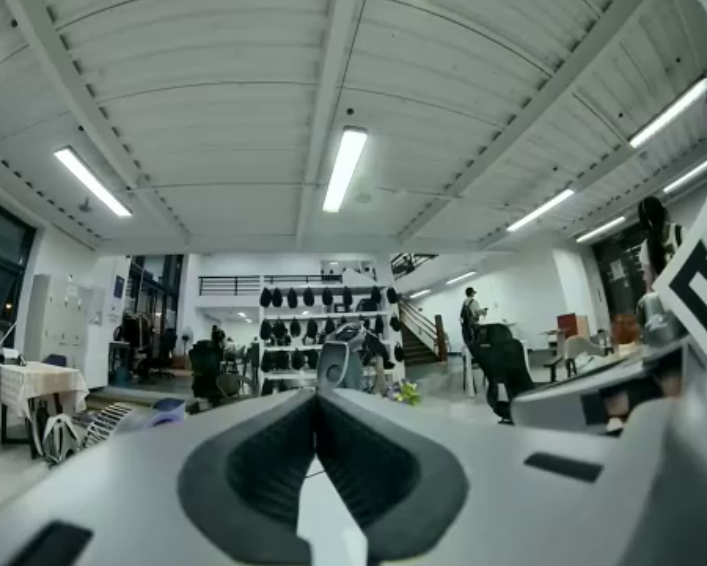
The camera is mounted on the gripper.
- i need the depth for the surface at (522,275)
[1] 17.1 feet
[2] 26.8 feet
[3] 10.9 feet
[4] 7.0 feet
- 1
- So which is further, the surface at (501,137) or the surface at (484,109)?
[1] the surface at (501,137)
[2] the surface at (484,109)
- 1
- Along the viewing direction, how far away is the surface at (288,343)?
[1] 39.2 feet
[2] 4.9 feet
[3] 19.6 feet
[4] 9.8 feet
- 4
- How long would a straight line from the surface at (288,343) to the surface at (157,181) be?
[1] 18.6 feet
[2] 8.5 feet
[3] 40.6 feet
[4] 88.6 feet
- 2
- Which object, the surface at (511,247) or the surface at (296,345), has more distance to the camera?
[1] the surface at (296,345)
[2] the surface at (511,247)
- 2
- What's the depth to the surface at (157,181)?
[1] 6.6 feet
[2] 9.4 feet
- 1
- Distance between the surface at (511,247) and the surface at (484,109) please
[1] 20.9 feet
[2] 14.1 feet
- 2
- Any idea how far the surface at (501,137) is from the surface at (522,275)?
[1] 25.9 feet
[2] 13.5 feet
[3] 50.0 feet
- 2
